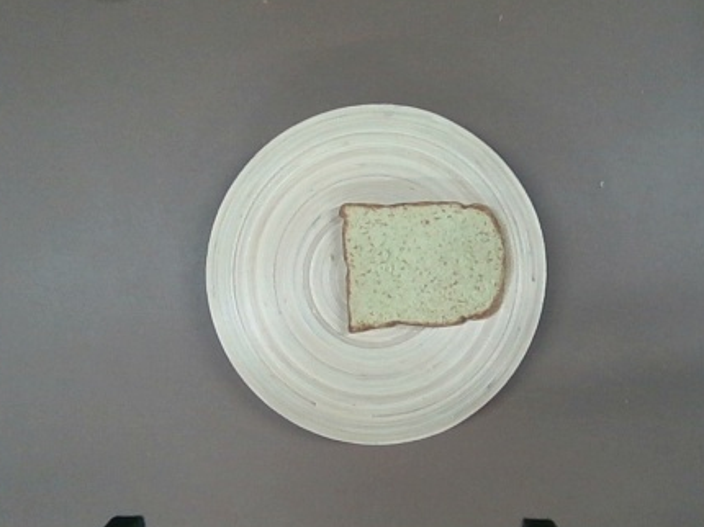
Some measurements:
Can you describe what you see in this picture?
A single slice of speckled bread with a brown crust lies right of centre on a round, pale plate with concentric rings, seen from above.
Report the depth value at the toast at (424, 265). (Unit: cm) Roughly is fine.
57 cm.
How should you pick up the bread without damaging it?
Grip it gently by its crust edges so that it doesn't get squashed or torn.
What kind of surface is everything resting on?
A plain grey-brown surface
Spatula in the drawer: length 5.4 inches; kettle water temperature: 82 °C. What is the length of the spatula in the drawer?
5.4 inches
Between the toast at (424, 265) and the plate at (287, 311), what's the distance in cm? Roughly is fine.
13 cm.
